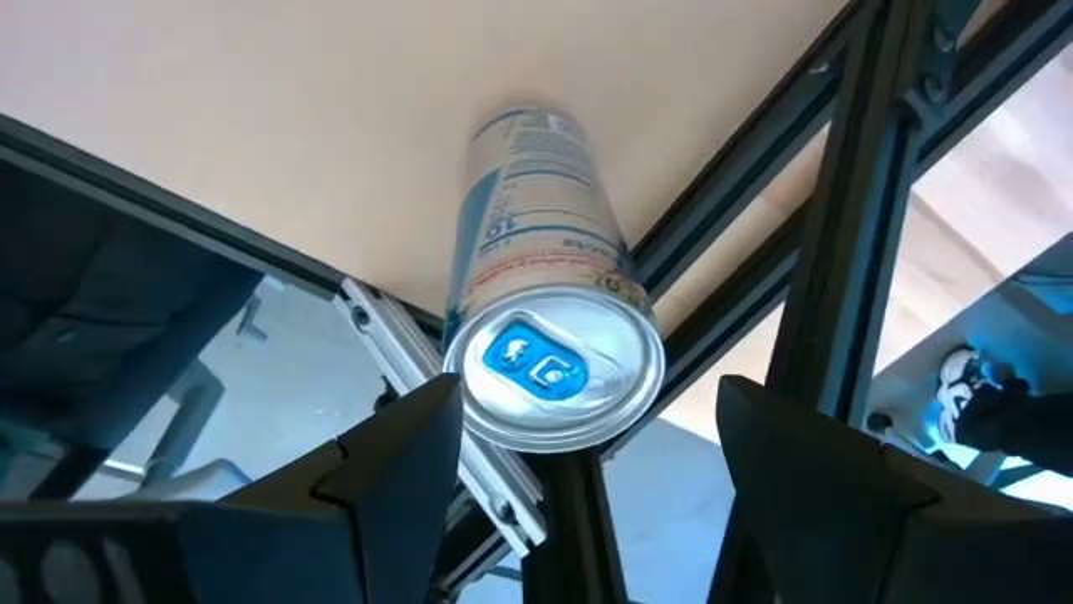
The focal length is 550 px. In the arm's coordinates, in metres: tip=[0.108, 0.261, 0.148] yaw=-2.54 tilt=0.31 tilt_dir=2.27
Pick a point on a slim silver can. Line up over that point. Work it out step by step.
Slim silver can: pixel (535, 235)
Going straight down, the gripper lands at: (588, 330)
Offset right in the picture ≈ -0.011 m
Offset up in the picture ≈ 0.014 m
Picture right, in the arm's axes = (cos(yaw), sin(yaw)) = (cos(-2.54), sin(-2.54)) = (-0.824, -0.566)
Picture up, in the arm's axes = (-sin(yaw), cos(yaw)) = (0.566, -0.824)
Move = offset right * picture right + offset up * picture up = -0.011 * (-0.824, -0.566) + 0.014 * (0.566, -0.824) = (0.017, -0.005) m
New position = tip + move = (0.108, 0.261) + (0.017, -0.005) = (0.125, 0.256) m
Length of the move = sqrt(0.017^2 + (-0.005)^2) = 0.018 m
Lined up already (within 0.02 m)? 0.018 < 0.02, so yes
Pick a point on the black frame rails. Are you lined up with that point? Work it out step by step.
Black frame rails: pixel (736, 168)
Going straight down, the gripper lands at: (588, 330)
Offset right in the picture ≈ 0.073 m
Offset up in the picture ≈ -0.012 m (as if seen from straight overhead; perspective puts the point's pixel above the landing spot)
Picture right, in the arm's axes = (cos(yaw), sin(yaw)) = (cos(-2.54), sin(-2.54)) = (-0.824, -0.566)
Picture up, in the arm's axes = (-sin(yaw), cos(yaw)) = (0.566, -0.824)
Move = offset right * picture right + offset up * picture up = 0.073 * (-0.824, -0.566) + (-0.012) * (0.566, -0.824) = (-0.067, -0.031) m
New position = tip + move = (0.108, 0.261) + (-0.067, -0.031) = (0.041, 0.230) m
Length of the move = sqrt((-0.067)^2 + (-0.031)^2) = 0.074 m
Lined up (within 0.02 m)? 0.074 >= 0.02, so no
